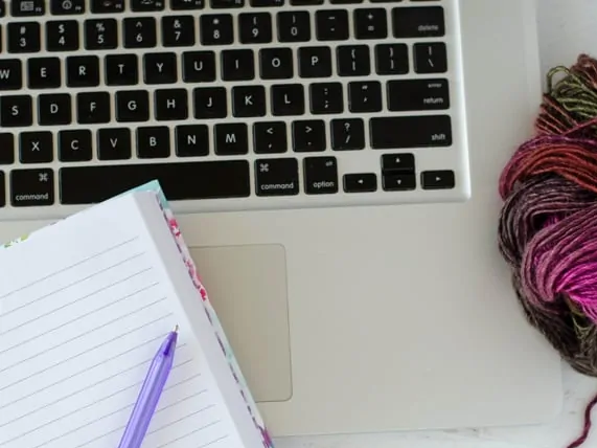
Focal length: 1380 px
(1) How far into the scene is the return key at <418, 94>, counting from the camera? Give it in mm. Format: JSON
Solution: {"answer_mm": 690}
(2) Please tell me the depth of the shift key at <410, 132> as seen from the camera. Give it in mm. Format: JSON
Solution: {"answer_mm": 687}
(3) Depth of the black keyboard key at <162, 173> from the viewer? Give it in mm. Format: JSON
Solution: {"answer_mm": 682}
